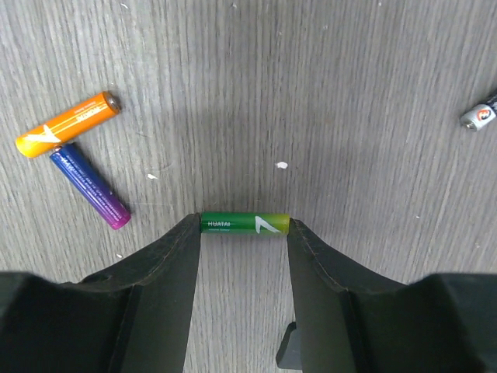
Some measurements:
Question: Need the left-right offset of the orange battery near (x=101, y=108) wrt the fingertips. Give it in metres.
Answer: Left: 0.056 metres.

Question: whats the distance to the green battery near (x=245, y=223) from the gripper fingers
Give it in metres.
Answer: About 0.005 metres.

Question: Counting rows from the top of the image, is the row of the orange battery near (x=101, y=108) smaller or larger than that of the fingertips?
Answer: Smaller.

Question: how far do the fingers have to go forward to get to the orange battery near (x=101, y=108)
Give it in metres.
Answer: About 0.018 metres.

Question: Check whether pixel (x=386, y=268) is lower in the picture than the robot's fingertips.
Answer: Yes.

